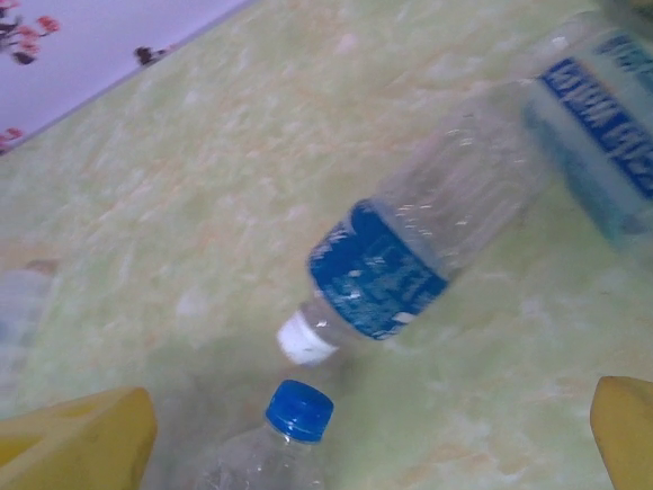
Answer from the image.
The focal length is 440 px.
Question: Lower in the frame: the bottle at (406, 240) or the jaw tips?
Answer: The jaw tips

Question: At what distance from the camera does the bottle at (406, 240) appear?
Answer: 20.3 centimeters

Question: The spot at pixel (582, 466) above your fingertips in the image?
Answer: No

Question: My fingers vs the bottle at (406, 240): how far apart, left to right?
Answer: Right 1.8 centimeters

